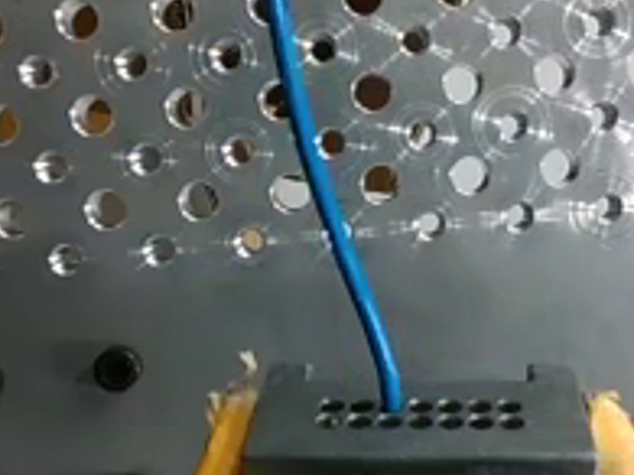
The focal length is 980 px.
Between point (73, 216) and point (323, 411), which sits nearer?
point (323, 411)

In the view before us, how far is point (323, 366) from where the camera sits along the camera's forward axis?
220 millimetres

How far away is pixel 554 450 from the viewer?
4.23 inches

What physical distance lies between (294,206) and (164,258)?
3.1 centimetres

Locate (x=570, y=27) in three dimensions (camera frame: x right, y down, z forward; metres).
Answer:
(0.055, -0.045, 0.211)

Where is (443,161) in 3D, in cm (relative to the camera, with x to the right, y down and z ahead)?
(2.8, -1.7, 21.5)

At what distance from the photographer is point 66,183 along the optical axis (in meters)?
0.218

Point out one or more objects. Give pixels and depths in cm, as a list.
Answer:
- connector (427, 444): 11.0 cm

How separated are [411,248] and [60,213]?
77 mm

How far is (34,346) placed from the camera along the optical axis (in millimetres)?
222

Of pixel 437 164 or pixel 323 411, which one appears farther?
pixel 437 164

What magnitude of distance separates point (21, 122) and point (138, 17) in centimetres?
3.3

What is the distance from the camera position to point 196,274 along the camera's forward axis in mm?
219

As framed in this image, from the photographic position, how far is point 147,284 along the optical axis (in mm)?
220

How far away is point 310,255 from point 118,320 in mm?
45

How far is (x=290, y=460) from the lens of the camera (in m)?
0.109

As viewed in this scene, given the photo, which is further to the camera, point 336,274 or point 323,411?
point 336,274

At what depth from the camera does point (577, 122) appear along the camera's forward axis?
21.3 centimetres
